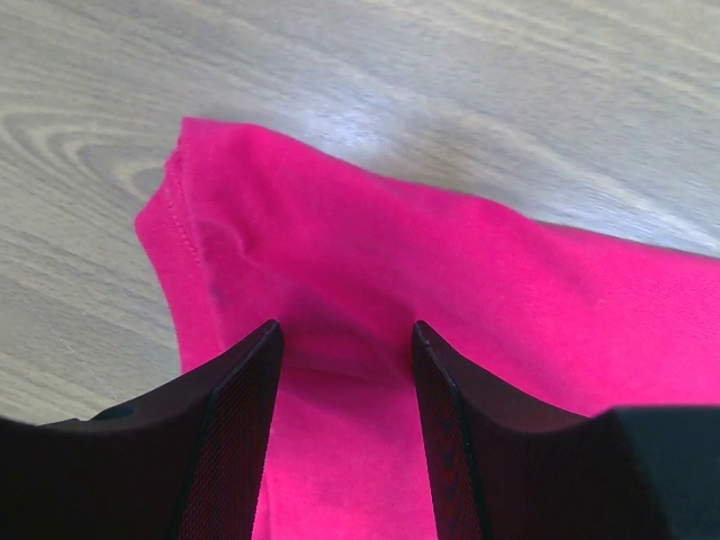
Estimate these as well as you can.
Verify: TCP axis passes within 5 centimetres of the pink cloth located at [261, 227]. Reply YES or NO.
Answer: YES.
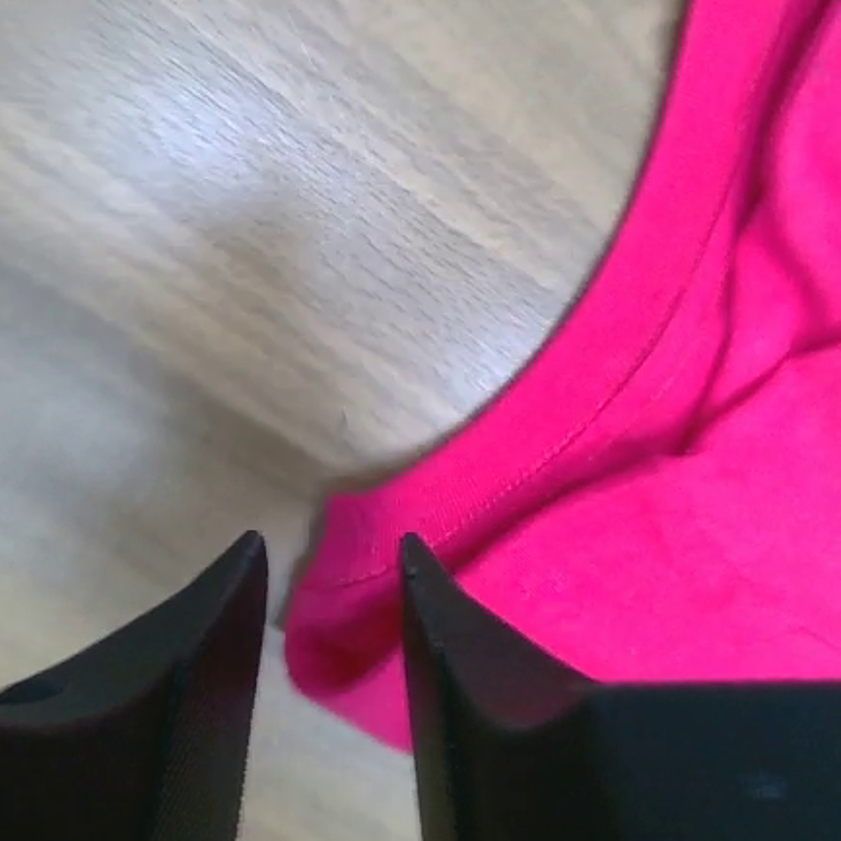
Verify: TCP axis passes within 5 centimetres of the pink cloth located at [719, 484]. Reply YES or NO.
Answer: NO.
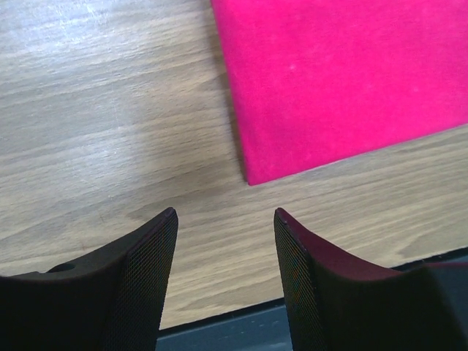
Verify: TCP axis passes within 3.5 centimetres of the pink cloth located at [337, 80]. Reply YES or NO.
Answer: NO.
